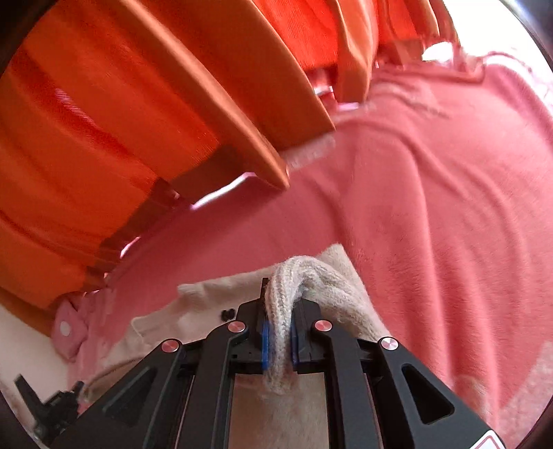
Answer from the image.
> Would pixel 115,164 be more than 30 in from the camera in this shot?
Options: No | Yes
No
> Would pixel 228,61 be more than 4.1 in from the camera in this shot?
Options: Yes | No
Yes
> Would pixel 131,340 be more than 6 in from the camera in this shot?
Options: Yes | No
Yes
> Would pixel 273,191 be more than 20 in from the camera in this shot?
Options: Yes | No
No
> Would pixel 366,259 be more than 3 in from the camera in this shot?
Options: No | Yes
Yes
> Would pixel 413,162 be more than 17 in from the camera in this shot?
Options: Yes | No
No
